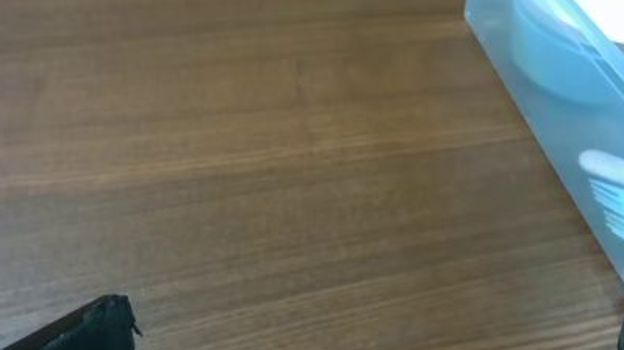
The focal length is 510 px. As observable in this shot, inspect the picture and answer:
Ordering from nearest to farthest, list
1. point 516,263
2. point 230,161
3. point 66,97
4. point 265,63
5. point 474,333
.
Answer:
point 474,333 → point 516,263 → point 230,161 → point 66,97 → point 265,63

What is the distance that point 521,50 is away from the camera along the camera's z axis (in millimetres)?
316

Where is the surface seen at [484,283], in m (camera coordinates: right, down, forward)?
(0.088, 0.055, 0.253)

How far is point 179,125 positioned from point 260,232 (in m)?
0.095

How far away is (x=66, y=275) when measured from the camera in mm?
255

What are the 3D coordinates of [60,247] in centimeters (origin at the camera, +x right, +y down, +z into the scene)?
(-12.0, 3.5, 26.5)

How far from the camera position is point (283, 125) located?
1.063 ft

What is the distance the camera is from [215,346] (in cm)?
23.3

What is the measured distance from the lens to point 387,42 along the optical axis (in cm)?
38.8

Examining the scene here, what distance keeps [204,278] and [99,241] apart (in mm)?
57

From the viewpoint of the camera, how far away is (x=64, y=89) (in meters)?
0.342

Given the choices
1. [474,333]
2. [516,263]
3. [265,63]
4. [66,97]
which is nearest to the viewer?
[474,333]

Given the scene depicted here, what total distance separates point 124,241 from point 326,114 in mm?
140

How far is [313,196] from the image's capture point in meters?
0.289

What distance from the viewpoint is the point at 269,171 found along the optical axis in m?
0.299

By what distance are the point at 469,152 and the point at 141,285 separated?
20.0 centimetres

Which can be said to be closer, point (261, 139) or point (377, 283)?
point (377, 283)

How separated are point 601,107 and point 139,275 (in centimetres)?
24.3

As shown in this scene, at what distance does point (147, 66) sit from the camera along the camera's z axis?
1.178 ft

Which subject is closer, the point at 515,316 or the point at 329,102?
the point at 515,316

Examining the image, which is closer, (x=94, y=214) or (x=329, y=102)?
(x=94, y=214)

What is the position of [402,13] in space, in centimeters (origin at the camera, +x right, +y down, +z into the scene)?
(7.7, -13.8, 41.9)

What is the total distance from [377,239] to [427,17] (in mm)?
230
